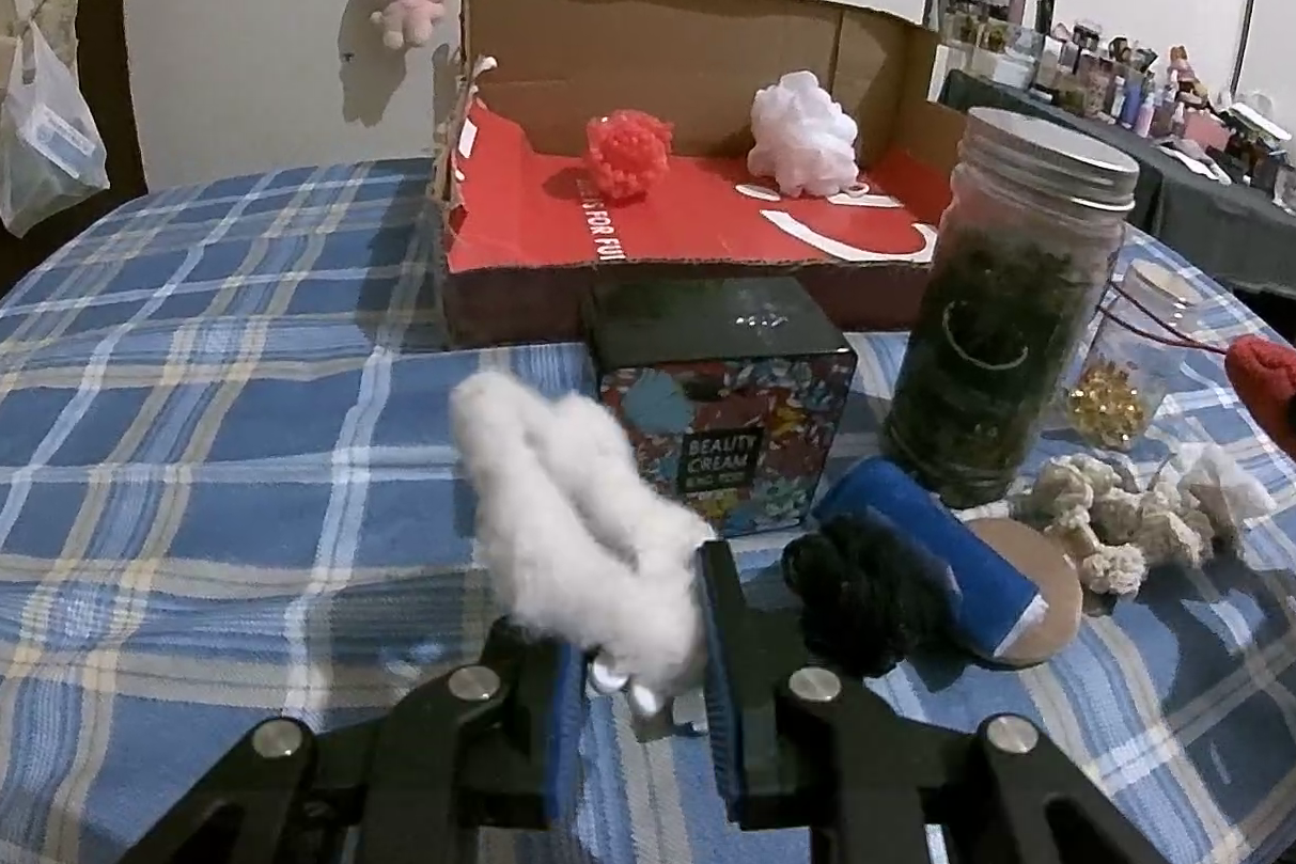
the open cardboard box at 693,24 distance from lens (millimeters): 426
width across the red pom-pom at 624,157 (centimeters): 5.2
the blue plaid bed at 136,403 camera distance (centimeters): 21.6
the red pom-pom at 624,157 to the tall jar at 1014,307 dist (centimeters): 26.9
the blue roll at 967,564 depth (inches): 6.2
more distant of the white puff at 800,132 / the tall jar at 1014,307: white puff
